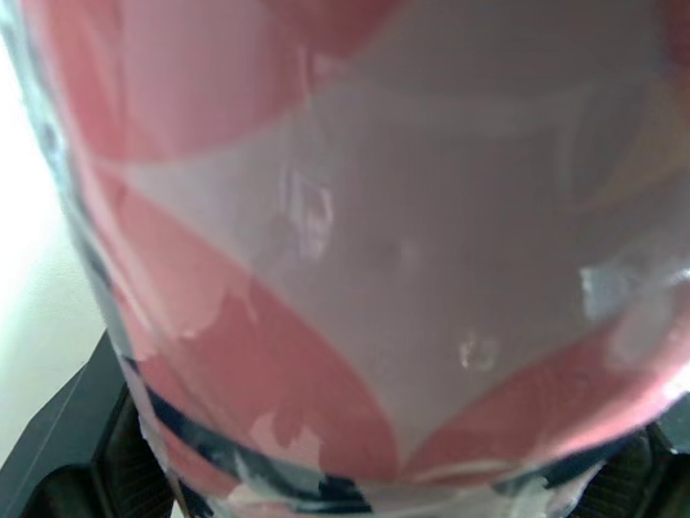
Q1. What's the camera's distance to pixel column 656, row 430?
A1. ~6.5cm.

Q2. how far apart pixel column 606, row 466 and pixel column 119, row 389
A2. ~6.6cm.

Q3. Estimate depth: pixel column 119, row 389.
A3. ~6.6cm.

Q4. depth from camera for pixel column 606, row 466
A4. ~6.9cm.

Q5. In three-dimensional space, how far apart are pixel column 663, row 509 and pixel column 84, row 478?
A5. ~7.2cm.

